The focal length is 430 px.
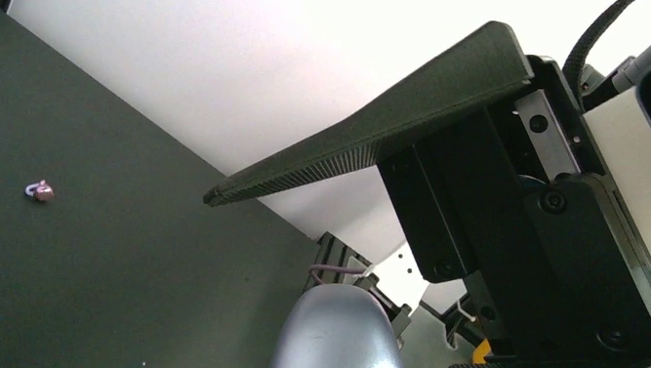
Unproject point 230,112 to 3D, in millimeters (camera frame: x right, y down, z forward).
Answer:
(-163, -123, 731)

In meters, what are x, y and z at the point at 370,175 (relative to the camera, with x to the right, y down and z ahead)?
(0.079, -0.015, 0.746)

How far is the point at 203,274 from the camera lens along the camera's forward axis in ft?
1.759

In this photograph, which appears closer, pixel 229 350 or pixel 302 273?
pixel 229 350

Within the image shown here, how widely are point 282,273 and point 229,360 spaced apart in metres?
0.184

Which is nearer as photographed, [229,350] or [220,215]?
[229,350]

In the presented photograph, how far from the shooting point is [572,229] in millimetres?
106

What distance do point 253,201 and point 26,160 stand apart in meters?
0.334

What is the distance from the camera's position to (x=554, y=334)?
0.376 ft

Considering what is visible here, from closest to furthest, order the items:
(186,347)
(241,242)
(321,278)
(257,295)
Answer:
(186,347) → (257,295) → (241,242) → (321,278)

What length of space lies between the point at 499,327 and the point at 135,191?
1.795 feet

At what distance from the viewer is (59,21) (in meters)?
0.726

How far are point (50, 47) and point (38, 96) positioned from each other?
16.8 centimetres

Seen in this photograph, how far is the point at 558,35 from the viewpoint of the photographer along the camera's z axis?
0.606 metres

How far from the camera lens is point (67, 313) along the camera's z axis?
1.302 feet

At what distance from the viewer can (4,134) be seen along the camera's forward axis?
51.2 centimetres

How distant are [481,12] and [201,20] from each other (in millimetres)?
438

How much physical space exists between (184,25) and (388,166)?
0.660 metres

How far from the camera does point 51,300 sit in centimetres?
39.7

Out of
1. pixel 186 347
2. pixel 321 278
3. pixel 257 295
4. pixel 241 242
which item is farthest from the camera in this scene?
pixel 321 278

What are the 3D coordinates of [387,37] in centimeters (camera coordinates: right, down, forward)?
(9.7, -22.6, 65.1)

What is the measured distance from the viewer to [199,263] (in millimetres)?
549

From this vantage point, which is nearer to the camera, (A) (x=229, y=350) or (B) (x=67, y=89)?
(A) (x=229, y=350)
